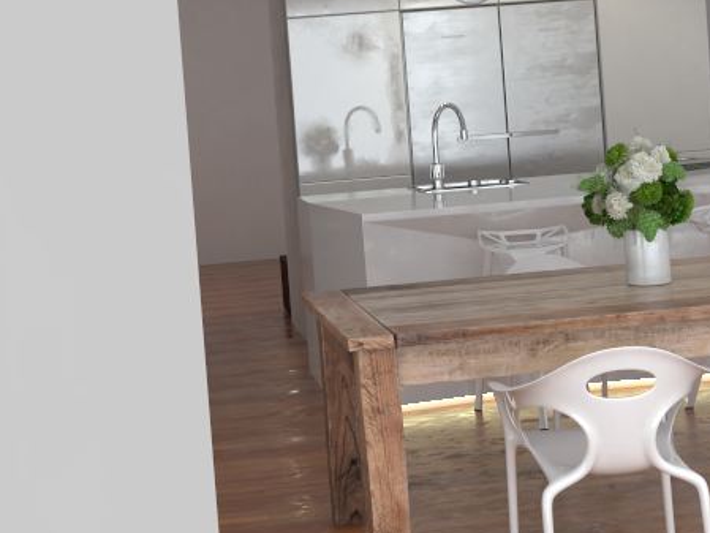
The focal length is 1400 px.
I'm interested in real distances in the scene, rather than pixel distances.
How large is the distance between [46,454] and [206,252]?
10613mm

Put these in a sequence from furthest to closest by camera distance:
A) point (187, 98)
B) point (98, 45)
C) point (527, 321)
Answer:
point (187, 98), point (527, 321), point (98, 45)

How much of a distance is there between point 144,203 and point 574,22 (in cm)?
649

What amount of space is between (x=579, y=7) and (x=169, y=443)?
21.4 ft

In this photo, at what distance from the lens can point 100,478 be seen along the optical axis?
1.74m

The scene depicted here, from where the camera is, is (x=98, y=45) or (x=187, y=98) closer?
(x=98, y=45)

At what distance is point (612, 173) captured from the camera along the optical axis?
13.6 feet

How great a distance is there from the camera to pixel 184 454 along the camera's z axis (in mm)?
1758

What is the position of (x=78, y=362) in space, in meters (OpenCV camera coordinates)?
(-0.34, 0.12, 1.73)

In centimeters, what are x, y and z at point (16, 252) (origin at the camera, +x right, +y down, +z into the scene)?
(-41, -2, 170)

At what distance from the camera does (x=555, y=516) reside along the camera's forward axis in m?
4.53

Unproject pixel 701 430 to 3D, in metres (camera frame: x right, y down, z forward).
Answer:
(1.31, 0.61, 5.47)

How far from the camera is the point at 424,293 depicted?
441 centimetres

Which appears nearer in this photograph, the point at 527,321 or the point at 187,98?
the point at 527,321

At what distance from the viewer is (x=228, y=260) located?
486 inches

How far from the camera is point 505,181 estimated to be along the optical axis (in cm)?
652

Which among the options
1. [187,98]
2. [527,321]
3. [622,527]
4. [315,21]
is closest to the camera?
[527,321]

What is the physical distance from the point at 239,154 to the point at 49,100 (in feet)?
34.8

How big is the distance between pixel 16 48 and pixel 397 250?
169 inches

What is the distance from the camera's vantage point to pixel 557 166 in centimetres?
796

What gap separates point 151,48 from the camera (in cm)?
170

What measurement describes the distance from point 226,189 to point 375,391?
8666 millimetres

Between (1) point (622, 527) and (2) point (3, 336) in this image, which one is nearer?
(2) point (3, 336)
